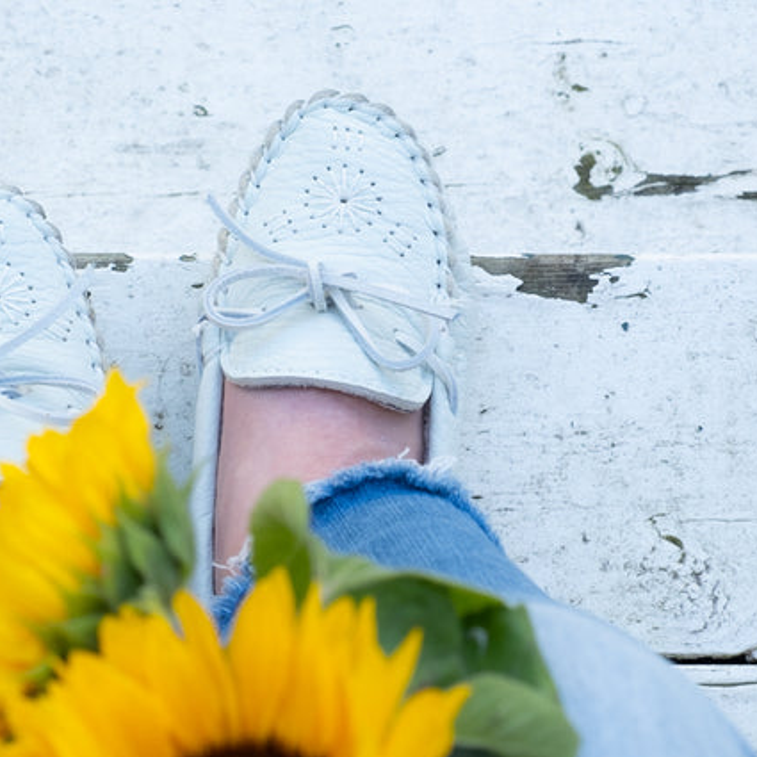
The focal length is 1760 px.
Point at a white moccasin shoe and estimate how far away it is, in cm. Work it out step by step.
Pixel: (332, 276)
Endpoints: (209, 567), (380, 107)
Apparent span = √((380 − 209)² + (567 − 107)²) = 491 px
Physical span ≈ 18.2 cm
Depth = focal length × physical span / apparent span = 1760 × 18.2 / 491 = 65.2 cm
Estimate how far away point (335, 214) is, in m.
0.67
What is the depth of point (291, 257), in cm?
64.9
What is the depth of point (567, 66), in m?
0.71
